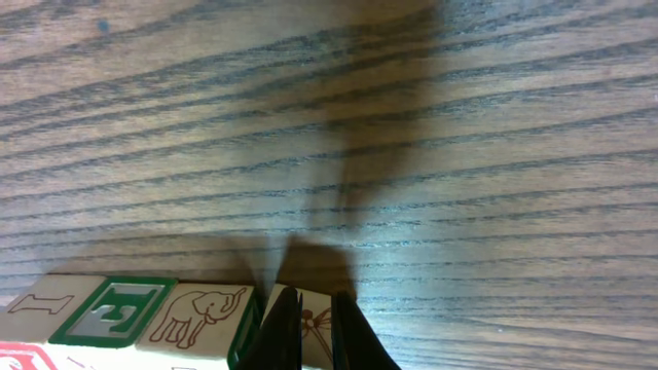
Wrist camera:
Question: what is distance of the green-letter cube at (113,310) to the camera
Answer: 0.115m

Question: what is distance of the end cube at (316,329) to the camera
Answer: 0.108m

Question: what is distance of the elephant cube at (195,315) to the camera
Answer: 0.111m

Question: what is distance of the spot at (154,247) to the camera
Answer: 0.120m

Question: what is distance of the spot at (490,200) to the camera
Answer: 0.096m

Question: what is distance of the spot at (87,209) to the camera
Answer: 0.115m

